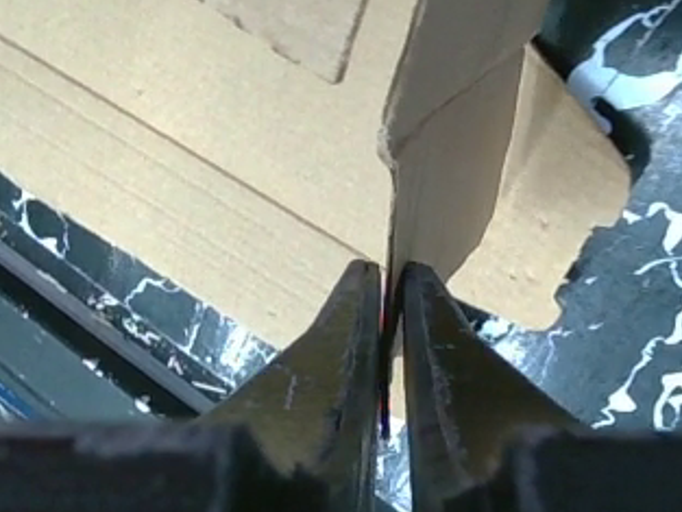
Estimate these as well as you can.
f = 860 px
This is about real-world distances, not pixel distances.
Could you work out the distance between the spot at [615, 181] and the spot at [9, 441]? 185 mm
Could you work out the distance between the spot at [641, 46] and the spot at [136, 301]? 213 mm
Could you work out the distance between the spot at [312, 210] and the spot at [25, 20]? 113 mm
